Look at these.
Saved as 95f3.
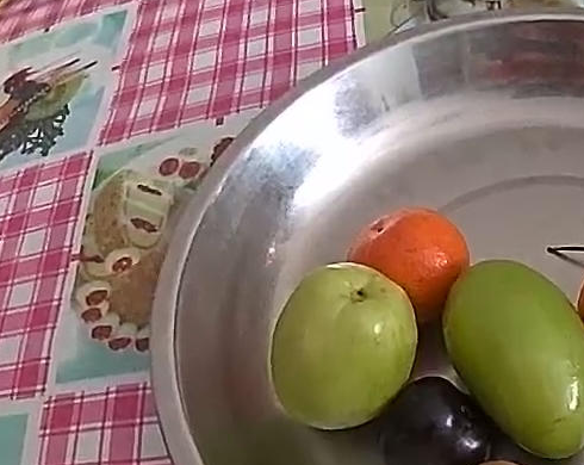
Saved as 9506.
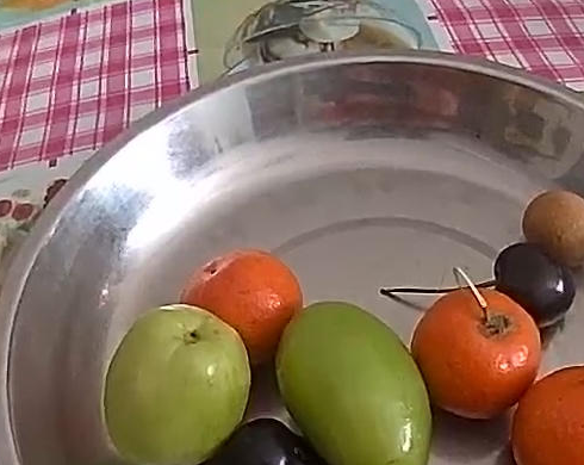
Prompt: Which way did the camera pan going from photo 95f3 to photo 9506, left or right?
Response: right

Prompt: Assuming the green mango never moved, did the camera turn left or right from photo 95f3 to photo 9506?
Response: right

